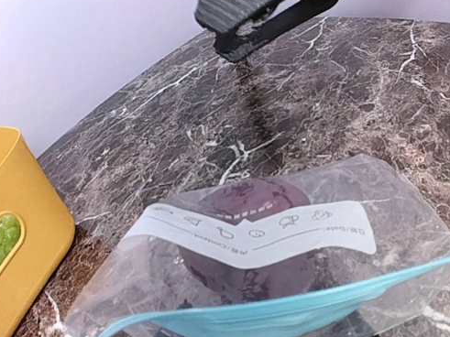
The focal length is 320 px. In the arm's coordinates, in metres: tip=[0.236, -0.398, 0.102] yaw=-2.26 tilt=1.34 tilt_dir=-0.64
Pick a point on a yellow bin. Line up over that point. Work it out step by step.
Yellow bin: at (11, 187)
Spot straight below the gripper: below the picture
Error right in the picture ~ -0.200 m
Error up in the picture ~ 0.095 m
Picture right, in the arm's axes = (cos(yaw), sin(yaw)) = (cos(-2.26), sin(-2.26)) = (-0.636, -0.772)
Picture up, in the arm's axes = (-sin(yaw), cos(yaw)) = (0.772, -0.636)
Move = error right * picture right + error up * picture up = -0.200 * (-0.636, -0.772) + 0.095 * (0.772, -0.636) = (0.201, 0.094) m
Goal = tip + move = (0.236, -0.398) + (0.201, 0.094) = (0.437, -0.304) m
Length of the move = sqrt(0.201**2 + 0.094**2) = 0.222 m
Lined up already (within 0.02 m)? 0.222 >= 0.02, so no
